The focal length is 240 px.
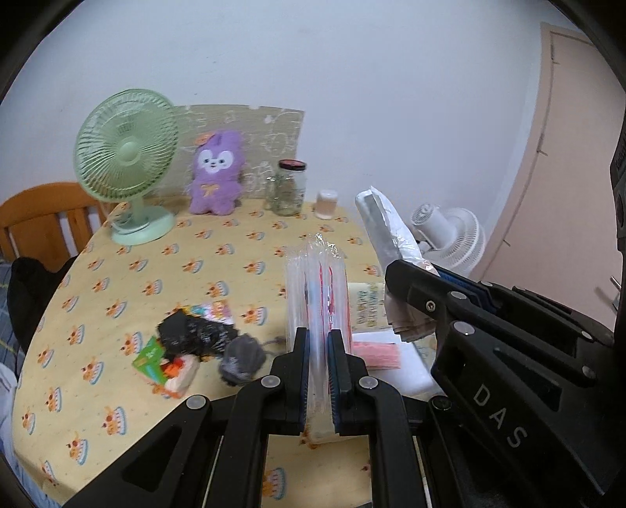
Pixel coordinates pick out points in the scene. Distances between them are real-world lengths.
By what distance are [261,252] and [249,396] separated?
1.371 ft

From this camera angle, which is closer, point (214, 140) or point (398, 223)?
point (398, 223)

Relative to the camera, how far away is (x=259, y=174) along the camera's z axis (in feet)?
2.098

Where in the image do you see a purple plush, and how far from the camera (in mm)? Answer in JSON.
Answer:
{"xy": [217, 174], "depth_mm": 513}

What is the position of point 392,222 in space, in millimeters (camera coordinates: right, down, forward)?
(42, -28, 126)

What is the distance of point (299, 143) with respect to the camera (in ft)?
2.010

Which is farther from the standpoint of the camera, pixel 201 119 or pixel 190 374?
pixel 201 119

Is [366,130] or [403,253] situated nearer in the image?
[403,253]

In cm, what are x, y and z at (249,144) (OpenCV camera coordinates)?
(-18.1, -35.3, 57.7)

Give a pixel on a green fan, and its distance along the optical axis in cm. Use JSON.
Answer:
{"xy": [125, 156], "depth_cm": 27.2}

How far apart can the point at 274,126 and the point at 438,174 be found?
24.49 inches

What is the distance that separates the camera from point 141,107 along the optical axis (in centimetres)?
24.9

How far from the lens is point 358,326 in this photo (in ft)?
1.037

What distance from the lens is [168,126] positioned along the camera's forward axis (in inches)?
12.29

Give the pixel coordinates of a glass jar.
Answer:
[290,188]

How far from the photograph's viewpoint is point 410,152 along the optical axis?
2.303 ft

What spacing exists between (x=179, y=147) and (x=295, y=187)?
35.1cm

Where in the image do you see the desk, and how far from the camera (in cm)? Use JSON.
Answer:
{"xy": [129, 250], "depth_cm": 39.5}

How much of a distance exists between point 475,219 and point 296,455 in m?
0.824

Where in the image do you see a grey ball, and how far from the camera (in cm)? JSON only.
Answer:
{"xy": [241, 362], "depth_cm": 23.3}

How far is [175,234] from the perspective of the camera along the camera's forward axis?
1.537ft

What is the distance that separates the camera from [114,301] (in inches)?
11.43

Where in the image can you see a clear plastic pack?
(316,281)
